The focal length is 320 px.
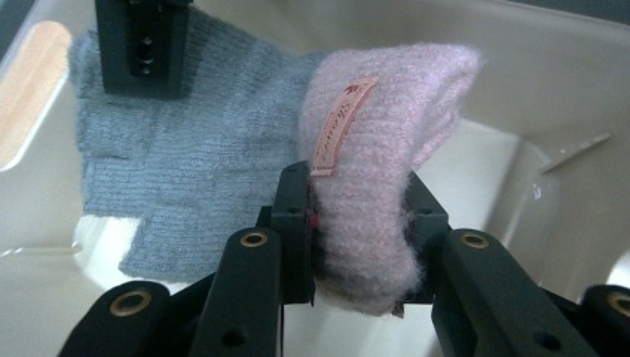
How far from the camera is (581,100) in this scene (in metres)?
0.117

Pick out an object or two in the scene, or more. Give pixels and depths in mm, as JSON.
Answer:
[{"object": "pink cuff", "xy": [385, 134], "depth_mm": 83}]

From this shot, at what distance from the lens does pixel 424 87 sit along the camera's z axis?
0.281 ft

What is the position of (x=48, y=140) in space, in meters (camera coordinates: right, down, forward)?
(-0.150, -0.022, 0.180)

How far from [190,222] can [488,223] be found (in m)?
0.133

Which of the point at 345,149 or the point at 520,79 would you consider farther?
the point at 520,79

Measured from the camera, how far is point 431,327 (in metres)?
0.148

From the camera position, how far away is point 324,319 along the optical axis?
0.528 feet

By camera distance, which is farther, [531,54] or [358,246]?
[531,54]

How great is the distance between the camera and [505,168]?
0.516ft

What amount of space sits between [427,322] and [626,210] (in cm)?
10.0

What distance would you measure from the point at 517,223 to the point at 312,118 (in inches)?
4.53

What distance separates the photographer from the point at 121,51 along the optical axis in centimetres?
8.2

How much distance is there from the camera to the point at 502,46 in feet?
0.374

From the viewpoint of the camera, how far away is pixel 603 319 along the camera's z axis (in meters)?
0.053

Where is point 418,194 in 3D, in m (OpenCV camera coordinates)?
(0.026, 0.004, 0.082)

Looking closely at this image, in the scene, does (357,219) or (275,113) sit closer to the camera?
(357,219)

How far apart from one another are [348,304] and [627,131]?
0.418 ft
